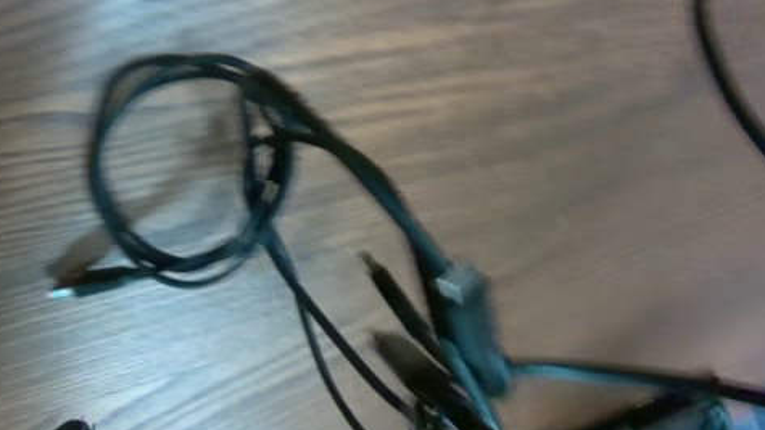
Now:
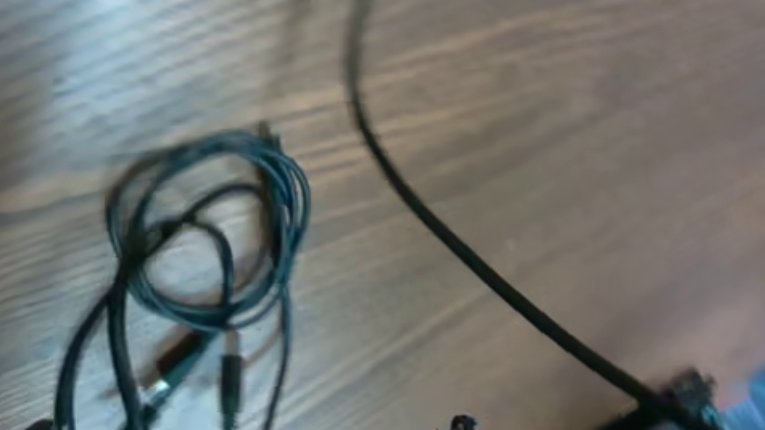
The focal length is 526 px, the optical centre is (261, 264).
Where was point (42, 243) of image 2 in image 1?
[115, 150]
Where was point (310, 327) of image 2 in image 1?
[354, 272]
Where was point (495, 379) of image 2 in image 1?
[520, 351]
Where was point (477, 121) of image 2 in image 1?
[550, 87]
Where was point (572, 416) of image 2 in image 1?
[586, 399]
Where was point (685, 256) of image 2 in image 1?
[728, 257]
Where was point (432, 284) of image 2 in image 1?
[477, 247]
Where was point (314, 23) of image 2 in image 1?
out of view
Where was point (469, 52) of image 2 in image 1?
[556, 13]
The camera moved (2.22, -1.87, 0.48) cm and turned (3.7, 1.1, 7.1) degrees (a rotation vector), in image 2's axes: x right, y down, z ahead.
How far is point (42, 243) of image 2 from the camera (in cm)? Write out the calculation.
Match in image 1: (115, 150)
Lens distortion: small
Corrected for the turn = (115, 150) rotated by (-3.7, -1.1, -7.1) degrees = (95, 204)
Disparity in x = 95 − 42 = 53 px
Pixels from centre = 95 − 261 = -166 px
Depth = (focal length × move right − pixels from centre × move ahead) / disparity = (526 × 2.22 − (-166) × 0.48) / 53 = (1167.72 − (-79.68)) / 53 = 1247.4 / 53 = 23.5 cm
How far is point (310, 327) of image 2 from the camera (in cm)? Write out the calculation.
Match in image 1: (354, 272)
Lens distortion: small
Corrected for the turn = (354, 272) rotated by (-3.7, -1.1, -7.1) degrees = (346, 295)
Disparity in x = 346 − 310 = 36 px
Pixels from centre = 346 − 261 = 85 px
Depth = (focal length × move right − pixels from centre × move ahead) / disparity = (526 × 2.22 − 85 × 0.48) / 36 = (1167.72 − 40.8) / 36 = 1126.92 / 36 = 31.3 cm
